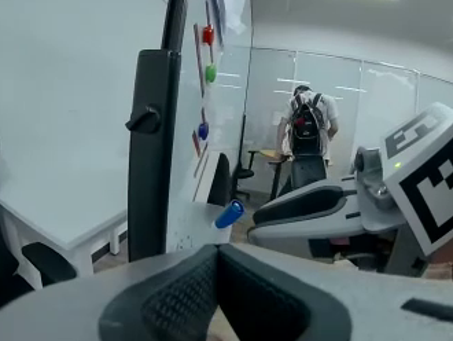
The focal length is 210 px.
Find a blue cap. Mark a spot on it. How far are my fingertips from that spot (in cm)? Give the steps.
Where the fingertips would meet: pixel (227, 239), depth ≈ 11.0 cm
Blue cap: pixel (229, 215), depth ≈ 21.5 cm
Ahead = object depth − fingertip depth = 21.5 − 11.0 = 10.5 cm
Right of the fingertips ≈ 1.0 cm
Down from the fingertips ≈ 2.2 cm
Total distance = √(ahead² + right² + down²) = √(10.5² + 1.0² + 2.2²) = 10.8 cm
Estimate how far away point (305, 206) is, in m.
0.197
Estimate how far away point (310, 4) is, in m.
2.869
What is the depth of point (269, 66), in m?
3.194
